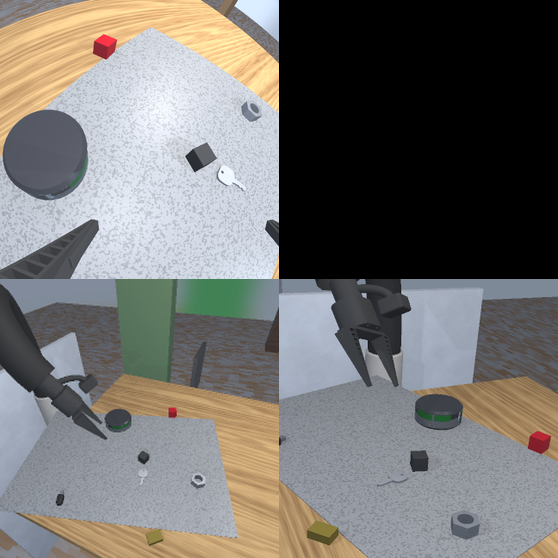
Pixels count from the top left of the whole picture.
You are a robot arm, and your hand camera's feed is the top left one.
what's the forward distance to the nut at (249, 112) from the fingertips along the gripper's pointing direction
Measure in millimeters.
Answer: Something like 206 mm.
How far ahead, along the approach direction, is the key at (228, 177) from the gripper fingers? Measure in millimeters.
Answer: The key at (228, 177): 136 mm.
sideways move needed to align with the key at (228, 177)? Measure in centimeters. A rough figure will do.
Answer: My estimate is 7 cm right.
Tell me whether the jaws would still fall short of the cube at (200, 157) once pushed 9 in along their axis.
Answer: no
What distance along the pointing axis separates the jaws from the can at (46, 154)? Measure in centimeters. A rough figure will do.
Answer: Looks like 5 cm.
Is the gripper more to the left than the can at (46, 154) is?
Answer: no
